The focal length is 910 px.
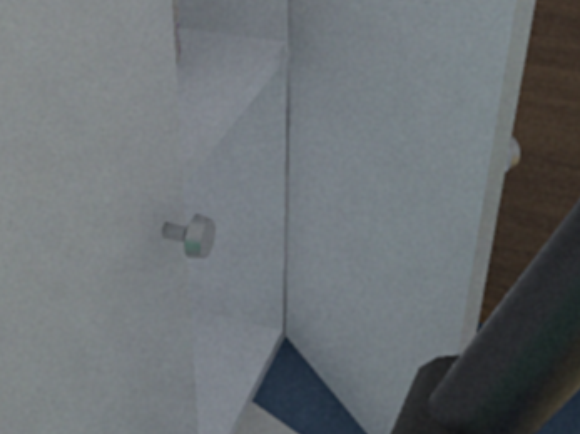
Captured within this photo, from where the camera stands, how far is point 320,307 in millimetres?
856

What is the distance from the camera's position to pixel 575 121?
85.9 cm

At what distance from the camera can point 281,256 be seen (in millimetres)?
885

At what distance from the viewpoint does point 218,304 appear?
0.947 metres

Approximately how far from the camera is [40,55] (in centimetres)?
37.6

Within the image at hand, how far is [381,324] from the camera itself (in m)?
0.759
